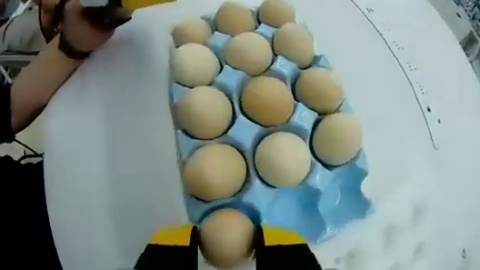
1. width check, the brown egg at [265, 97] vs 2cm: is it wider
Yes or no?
yes
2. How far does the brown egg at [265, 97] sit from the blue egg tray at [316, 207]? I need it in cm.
Measured in 3D, the distance from the blue egg tray at [316, 207] to the brown egg at [265, 97] is 9.4cm.
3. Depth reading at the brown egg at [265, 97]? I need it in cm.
Looking through the camera, the brown egg at [265, 97] is about 13.3cm away.
